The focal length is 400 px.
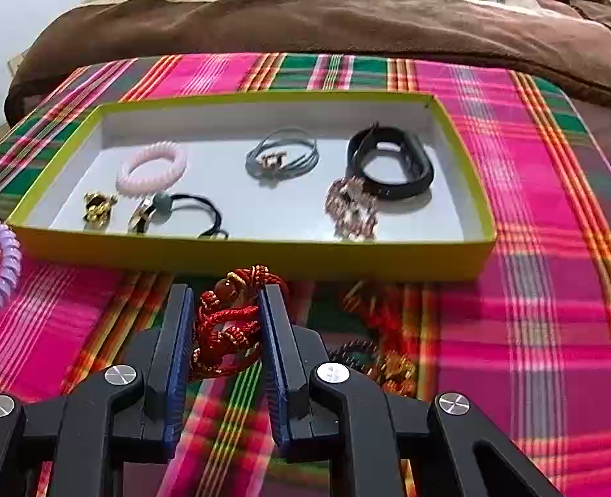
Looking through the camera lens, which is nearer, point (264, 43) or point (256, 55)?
point (256, 55)

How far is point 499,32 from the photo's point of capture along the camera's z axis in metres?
0.639

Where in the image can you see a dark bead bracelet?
[374,362]

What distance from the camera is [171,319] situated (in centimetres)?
9.3

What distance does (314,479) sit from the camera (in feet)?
0.480

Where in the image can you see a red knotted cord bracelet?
(228, 326)

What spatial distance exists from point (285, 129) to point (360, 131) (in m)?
0.058

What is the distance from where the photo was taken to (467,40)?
2.041ft

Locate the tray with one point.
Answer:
(257, 258)

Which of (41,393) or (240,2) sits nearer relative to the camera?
(41,393)

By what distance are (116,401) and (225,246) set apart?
0.424 feet

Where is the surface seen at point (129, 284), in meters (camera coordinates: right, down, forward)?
(-0.098, 0.022, 0.210)

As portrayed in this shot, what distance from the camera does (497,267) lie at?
8.48 inches

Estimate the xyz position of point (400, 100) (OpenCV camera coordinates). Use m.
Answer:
(0.077, -0.109, 0.287)

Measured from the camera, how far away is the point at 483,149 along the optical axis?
0.288m

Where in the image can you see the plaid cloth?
(550, 281)

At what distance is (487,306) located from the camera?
0.199m

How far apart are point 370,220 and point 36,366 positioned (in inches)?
7.84

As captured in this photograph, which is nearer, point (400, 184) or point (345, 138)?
point (400, 184)

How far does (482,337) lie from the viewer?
0.187m

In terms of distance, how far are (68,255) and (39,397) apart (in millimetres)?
89
